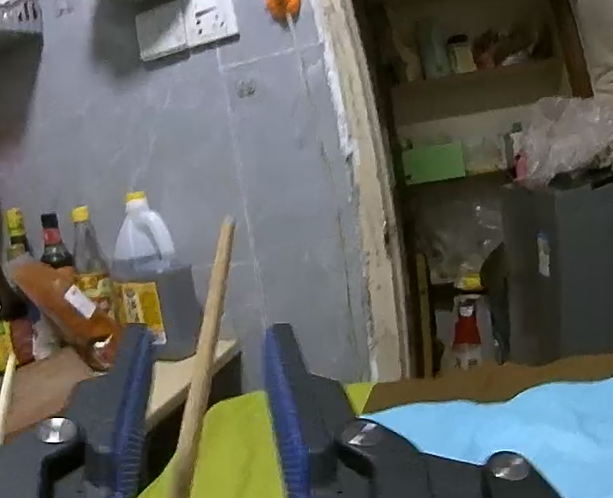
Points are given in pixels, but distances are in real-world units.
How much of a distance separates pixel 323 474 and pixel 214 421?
40.6 centimetres

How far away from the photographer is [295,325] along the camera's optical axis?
75.1cm

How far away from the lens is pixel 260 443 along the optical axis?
41.3 cm

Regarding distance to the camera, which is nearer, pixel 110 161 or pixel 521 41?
pixel 110 161

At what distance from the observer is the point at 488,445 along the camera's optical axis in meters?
0.338

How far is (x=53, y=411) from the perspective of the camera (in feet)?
1.378

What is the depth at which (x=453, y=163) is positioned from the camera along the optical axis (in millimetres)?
1763

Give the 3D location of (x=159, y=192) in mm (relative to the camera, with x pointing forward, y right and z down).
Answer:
(767, -235, -90)

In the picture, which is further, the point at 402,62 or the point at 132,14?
the point at 402,62

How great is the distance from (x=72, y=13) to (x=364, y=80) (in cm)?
53.6

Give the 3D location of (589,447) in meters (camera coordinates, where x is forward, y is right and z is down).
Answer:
(0.303, 0.216, 0.146)

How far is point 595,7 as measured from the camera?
1291mm

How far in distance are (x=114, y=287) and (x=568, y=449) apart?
25.71 inches

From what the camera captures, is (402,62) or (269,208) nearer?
(269,208)

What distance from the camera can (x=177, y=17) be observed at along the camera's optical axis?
702 millimetres

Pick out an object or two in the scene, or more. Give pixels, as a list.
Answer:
- darker chopstick (186,445)

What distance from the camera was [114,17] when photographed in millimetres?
734

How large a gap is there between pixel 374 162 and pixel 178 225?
320mm
